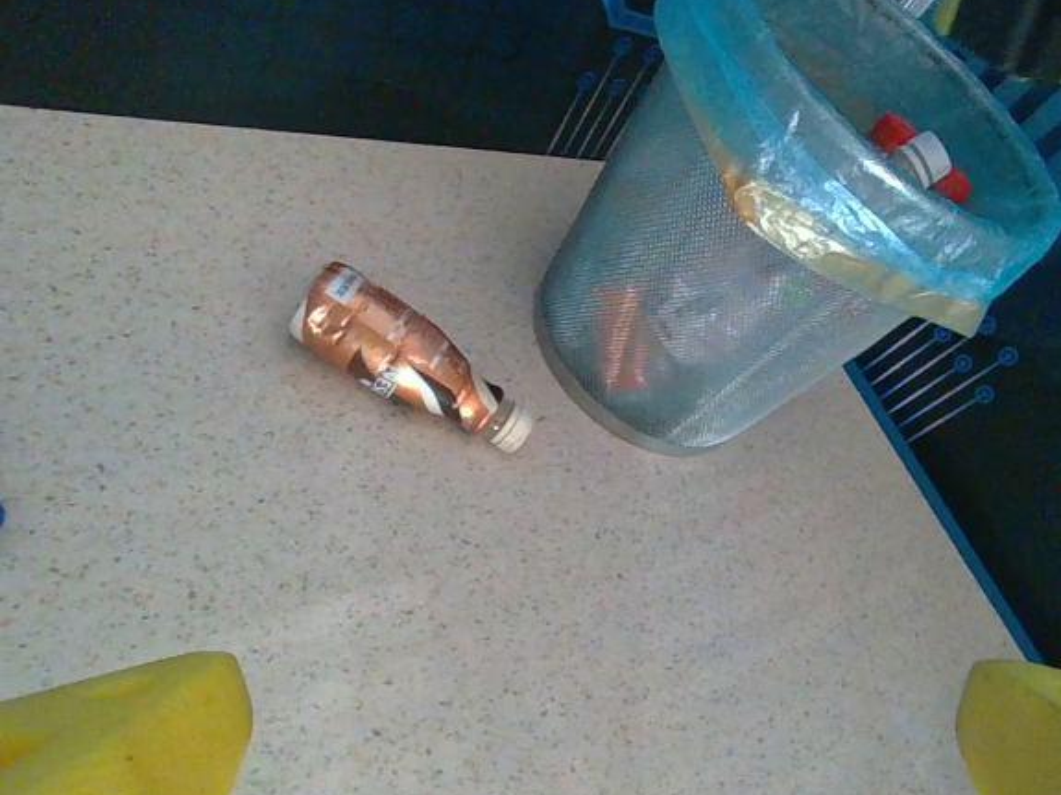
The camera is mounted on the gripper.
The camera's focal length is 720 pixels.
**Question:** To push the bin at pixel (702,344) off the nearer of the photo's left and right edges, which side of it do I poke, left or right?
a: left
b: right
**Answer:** a

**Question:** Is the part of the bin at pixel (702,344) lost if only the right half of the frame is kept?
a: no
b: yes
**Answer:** a

